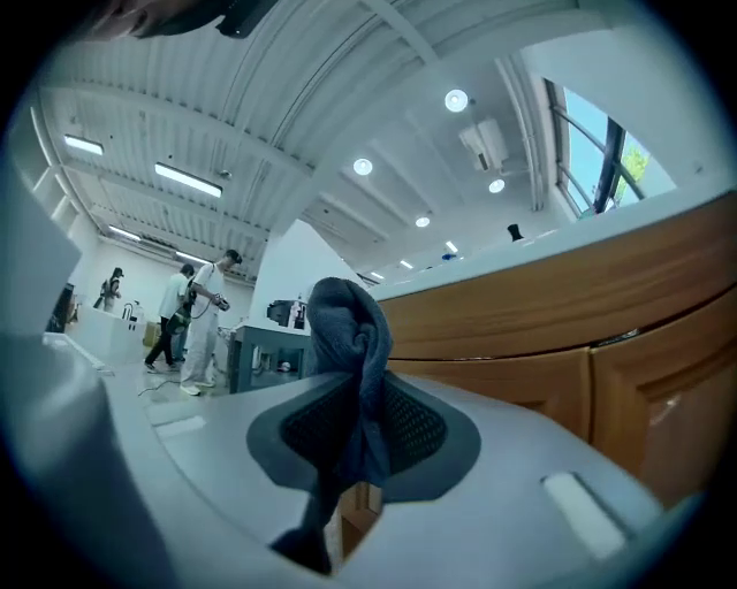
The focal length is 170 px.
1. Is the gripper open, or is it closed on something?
Closed on a dark cloth
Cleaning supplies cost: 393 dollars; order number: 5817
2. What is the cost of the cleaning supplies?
The cleaning supplies cost 393 dollars.
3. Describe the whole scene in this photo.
A gripper holds a bunched-up dark cloth beside wooden cabinetry with a white top, in a bright room with a white beamed ceiling and several lights. People stand in the background on the left, and there is a window at the upper right.
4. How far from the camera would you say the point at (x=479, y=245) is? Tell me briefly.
Approximately 5.74 m.
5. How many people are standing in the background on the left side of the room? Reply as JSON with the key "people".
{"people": 3}
